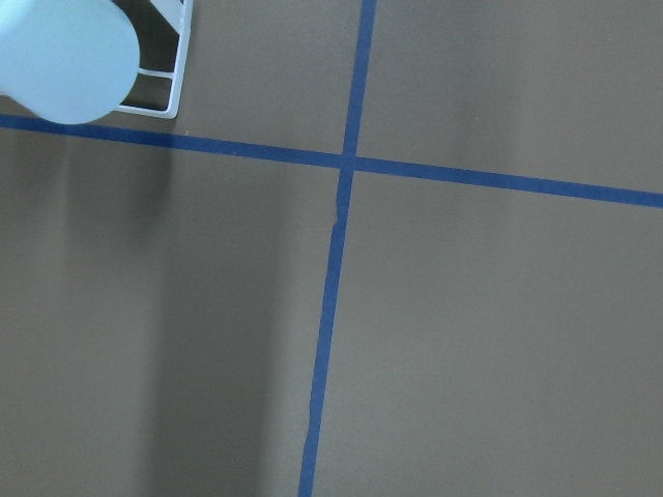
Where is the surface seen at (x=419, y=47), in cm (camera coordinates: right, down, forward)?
(6.0, -14.0, 33.6)

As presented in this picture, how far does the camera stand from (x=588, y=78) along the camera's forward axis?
1.094 feet

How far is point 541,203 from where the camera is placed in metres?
0.337

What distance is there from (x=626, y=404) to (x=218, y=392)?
291 millimetres

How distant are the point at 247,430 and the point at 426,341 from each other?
0.144 m

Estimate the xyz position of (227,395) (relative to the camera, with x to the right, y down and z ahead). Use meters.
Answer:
(-0.076, 0.107, 0.346)

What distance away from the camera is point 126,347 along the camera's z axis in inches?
13.65

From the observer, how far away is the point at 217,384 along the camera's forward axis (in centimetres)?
34.6

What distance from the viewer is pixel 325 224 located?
0.341 metres

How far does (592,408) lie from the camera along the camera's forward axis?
0.340 metres

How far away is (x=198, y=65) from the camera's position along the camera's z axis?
340 mm

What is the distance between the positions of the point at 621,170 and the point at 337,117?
20.2cm

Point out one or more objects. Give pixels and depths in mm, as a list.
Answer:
- light blue cup (62, 52): 212 mm

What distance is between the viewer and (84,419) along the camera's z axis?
34.9 centimetres

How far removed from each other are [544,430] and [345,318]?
163mm
